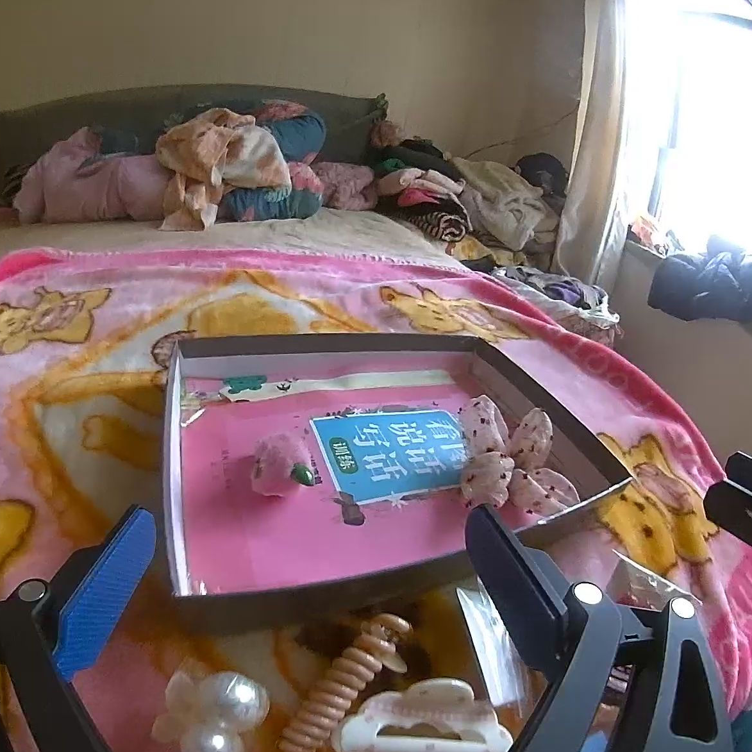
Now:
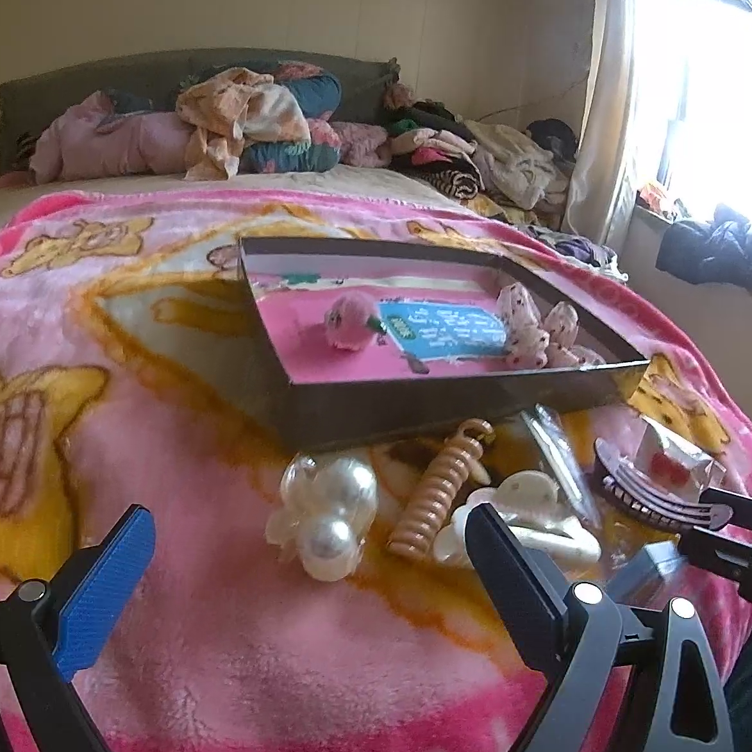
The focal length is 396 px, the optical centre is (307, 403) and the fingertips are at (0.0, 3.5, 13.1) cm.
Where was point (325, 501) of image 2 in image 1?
[206, 714]
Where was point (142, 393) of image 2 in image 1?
[60, 545]
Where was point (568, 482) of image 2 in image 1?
[494, 670]
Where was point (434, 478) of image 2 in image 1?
[333, 683]
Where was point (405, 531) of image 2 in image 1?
[296, 732]
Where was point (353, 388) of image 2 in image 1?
[243, 599]
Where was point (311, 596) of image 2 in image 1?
out of view
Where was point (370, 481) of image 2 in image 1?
[253, 696]
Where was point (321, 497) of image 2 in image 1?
[203, 709]
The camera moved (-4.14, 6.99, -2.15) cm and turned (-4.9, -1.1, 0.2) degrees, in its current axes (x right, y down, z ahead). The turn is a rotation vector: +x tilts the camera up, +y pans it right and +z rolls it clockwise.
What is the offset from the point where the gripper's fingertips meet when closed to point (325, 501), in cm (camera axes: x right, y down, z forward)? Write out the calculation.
In image 1: (206, 714)
Lens distortion: too large to triangulate
Estimated depth: about 13.5 cm
Right of the camera = (x - centre x) * depth / focal length = (325 - 307) * 13.5 / 396 = 0.6 cm
Down from the camera = (y - centre y) * depth / focal length = (501 - 403) * 13.5 / 396 = 3.3 cm
From the fingertips = (right, down, depth) - fingertips = (0.6, 3.3, 13.5) - (0.0, 3.5, 13.1) = (0.6, -0.2, 0.4) cm
Is that point where the fingertips would close? yes
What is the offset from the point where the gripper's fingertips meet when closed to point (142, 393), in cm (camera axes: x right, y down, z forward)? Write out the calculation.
In image 1: (60, 545)
Lens distortion: too large to triangulate
Estimated depth: about 21.0 cm
Right of the camera: about -9.3 cm
Down from the camera: about -0.6 cm
From the fingertips = (right, down, depth) - fingertips = (-9.3, -0.6, 21.0) - (0.0, 3.5, 13.1) = (-9.3, -4.1, 7.9) cm
Is that point where the fingertips would close? no
